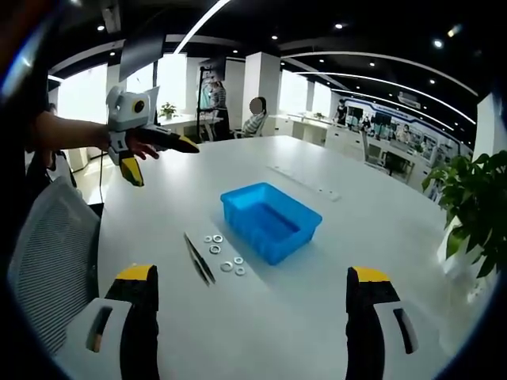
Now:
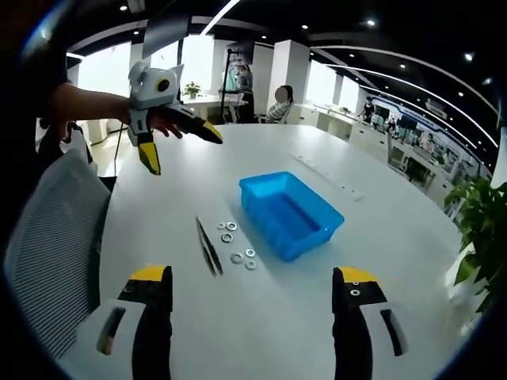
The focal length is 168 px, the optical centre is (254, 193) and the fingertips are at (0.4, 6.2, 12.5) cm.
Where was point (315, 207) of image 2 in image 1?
[294, 211]
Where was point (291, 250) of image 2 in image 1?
[276, 254]
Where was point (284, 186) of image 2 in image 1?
[263, 196]
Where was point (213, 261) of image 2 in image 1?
[205, 272]
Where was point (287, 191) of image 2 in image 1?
[266, 200]
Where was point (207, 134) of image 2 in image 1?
[184, 147]
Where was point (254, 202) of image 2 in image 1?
[237, 214]
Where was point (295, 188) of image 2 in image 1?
[273, 197]
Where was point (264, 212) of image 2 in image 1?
[247, 222]
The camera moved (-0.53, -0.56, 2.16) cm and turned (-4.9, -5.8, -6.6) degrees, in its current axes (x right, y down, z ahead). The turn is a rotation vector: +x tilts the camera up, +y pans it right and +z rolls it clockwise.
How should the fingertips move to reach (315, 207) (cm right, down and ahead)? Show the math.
Same point in image 1: (294, 211)
Lens distortion: small
Corrected for the turn = (294, 211) rotated by (4.9, 5.8, 6.6) degrees = (311, 202)
Disparity in y = 202 − 207 = -5 px, too small to triangulate
Estimated depth ≈ 30.2 cm
Right of the camera ≈ 11.6 cm
Down from the camera ≈ 2.6 cm
Offset = (right, down, depth) − fingertips = (11.6, 2.6, 30.2) − (0.4, 6.2, 12.5) = (11.2, -3.6, 17.7) cm
Between the fingers? no
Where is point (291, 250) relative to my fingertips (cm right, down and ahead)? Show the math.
Same point in image 1: (276, 254)
Lens distortion: small
Corrected for the turn = (276, 254) rotated by (4.9, 5.8, 6.6) degrees = (286, 242)
Disparity in y = 242 − 250 = -8 px, too small to triangulate
Estimated depth ≈ 20.9 cm
Right of the camera ≈ 4.9 cm
Down from the camera ≈ 7.6 cm
Offset = (right, down, depth) − fingertips = (4.9, 7.6, 20.9) − (0.4, 6.2, 12.5) = (4.5, 1.4, 8.4) cm
Between the fingers? no
